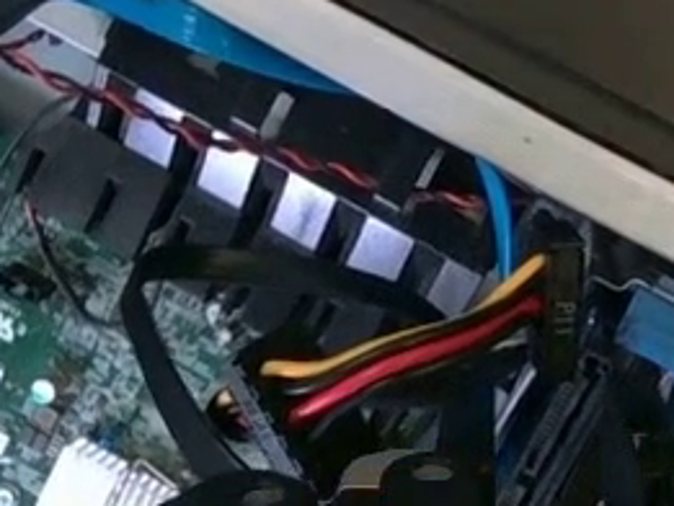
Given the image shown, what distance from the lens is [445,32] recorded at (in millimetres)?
154

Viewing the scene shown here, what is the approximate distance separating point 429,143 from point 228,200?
5.6 cm

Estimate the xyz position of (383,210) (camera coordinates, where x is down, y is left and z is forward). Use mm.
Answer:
(-10, -11, 233)

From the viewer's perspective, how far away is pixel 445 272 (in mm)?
237

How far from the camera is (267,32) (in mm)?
161

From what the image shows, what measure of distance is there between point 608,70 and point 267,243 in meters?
0.122

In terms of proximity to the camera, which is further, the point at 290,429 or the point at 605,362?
the point at 605,362

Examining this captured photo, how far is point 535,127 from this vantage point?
15.4 cm

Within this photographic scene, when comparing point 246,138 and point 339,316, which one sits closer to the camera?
point 246,138

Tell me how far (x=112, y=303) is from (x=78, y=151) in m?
0.102

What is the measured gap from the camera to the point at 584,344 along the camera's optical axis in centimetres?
17.7

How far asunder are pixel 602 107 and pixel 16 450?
0.920 feet

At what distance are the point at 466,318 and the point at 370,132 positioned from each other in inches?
3.40

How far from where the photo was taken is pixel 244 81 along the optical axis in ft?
0.762

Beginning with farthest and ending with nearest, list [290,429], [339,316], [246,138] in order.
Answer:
1. [339,316]
2. [246,138]
3. [290,429]

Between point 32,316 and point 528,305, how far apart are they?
0.241 meters

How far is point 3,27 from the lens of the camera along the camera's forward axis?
8.47 inches

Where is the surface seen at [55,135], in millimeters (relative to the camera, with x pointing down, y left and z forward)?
(-29, 68, 259)

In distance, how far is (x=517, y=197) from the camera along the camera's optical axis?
216 mm

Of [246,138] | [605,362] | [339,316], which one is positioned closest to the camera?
[605,362]

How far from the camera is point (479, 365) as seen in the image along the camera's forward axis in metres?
0.151

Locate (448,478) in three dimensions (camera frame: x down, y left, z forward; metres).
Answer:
(0.023, -0.011, 0.105)

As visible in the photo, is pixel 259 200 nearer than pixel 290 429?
No
